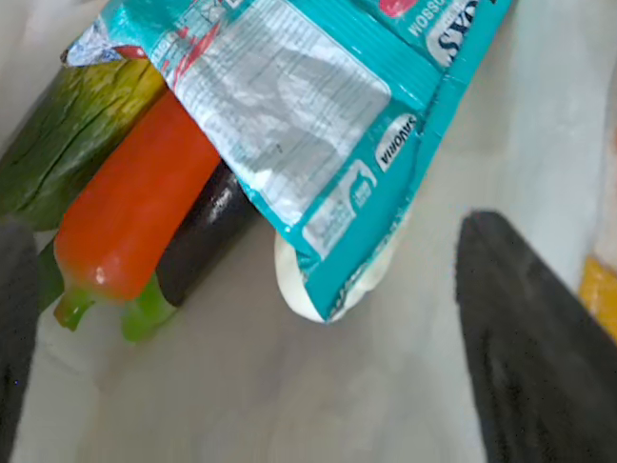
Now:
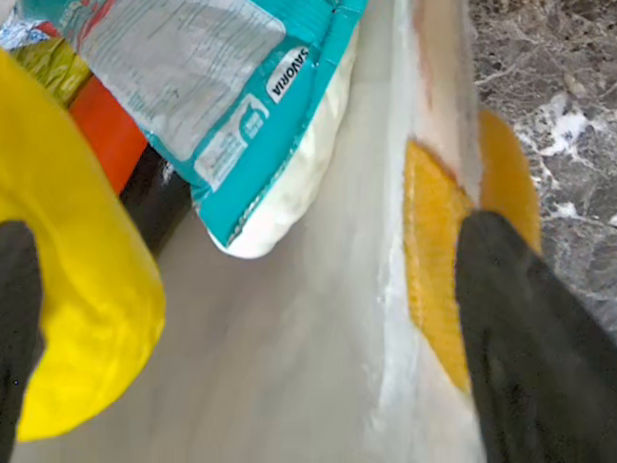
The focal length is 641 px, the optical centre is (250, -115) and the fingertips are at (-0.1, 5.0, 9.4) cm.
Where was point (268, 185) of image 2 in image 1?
[369, 258]
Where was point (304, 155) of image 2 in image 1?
[400, 227]
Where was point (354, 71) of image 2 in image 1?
[451, 142]
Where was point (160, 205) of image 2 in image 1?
[205, 241]
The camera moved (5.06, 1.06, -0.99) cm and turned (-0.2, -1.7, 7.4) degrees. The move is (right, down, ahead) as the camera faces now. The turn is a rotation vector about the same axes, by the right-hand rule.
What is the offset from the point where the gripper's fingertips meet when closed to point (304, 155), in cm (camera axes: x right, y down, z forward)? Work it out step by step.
Match in image 1: (400, 227)
Lens distortion: small
With the camera's turn undone = (400, 227) rotated by (0.2, 1.7, -7.4) degrees = (463, 203)
Shift in x = 463 - 304 = 159 px
Pixels from centre = 463 - 250 = 213 px
Depth = (focal length · move right - pixels from centre · move ahead) / shift = (641 · 5.06 - 213 · (-0.99)) / 159 = (3243.46 - (-210.87)) / 159 = 3454.33 / 159 = 21.7 cm
Right of the camera ≈ 1.8 cm
Down from the camera ≈ 8.6 cm
From the fingertips = (right, down, depth) - fingertips = (1.8, 8.6, 21.7) - (-0.1, 5.0, 9.4) = (1.9, 3.6, 12.3) cm
If I closed now, would that point be between the fingertips? no
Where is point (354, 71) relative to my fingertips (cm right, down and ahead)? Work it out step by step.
Match in image 1: (451, 142)
Lens distortion: small
With the camera's turn undone = (451, 142) rotated by (0.2, 1.7, -7.4) degrees = (503, 113)
Shift in x = 503 - 354 = 149 px
Pixels from centre = 503 - 250 = 253 px
Depth = (focal length · move right - pixels from centre · move ahead) / shift = (641 · 5.06 - 253 · (-0.99)) / 149 = (3243.46 - (-250.47)) / 149 = 3493.93 / 149 = 23.4 cm
Right of the camera ≈ 3.8 cm
Down from the camera ≈ 6.4 cm
From the fingertips = (right, down, depth) - fingertips = (3.8, 6.4, 23.4) - (-0.1, 5.0, 9.4) = (3.9, 1.4, 14.0) cm
If I closed now, would that point be between the fingertips? no
